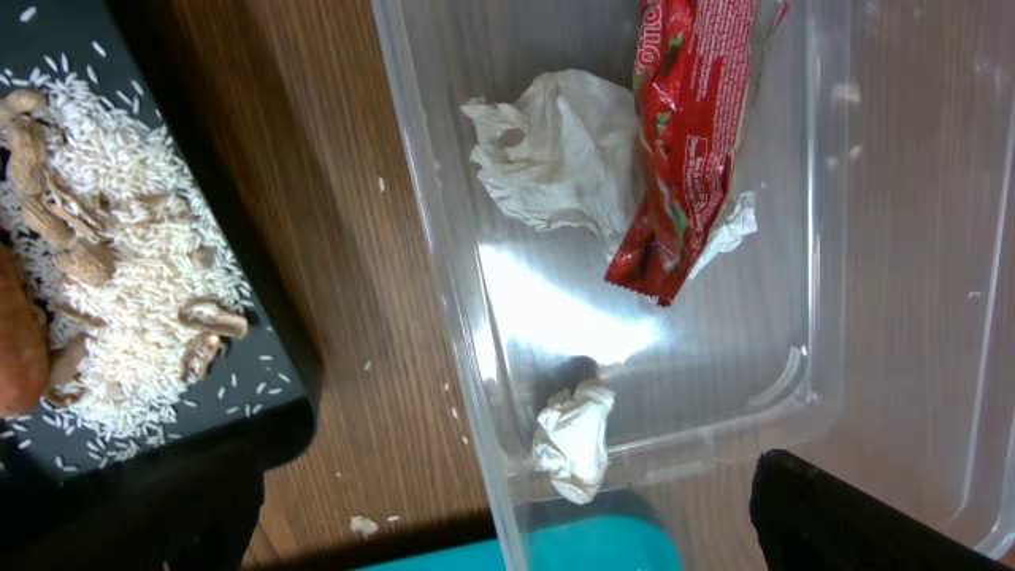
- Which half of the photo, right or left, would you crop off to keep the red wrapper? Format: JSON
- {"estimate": "left"}
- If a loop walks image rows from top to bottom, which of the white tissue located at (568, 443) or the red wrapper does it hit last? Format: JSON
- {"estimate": "the white tissue"}
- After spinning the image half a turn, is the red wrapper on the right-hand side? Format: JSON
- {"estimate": "no"}
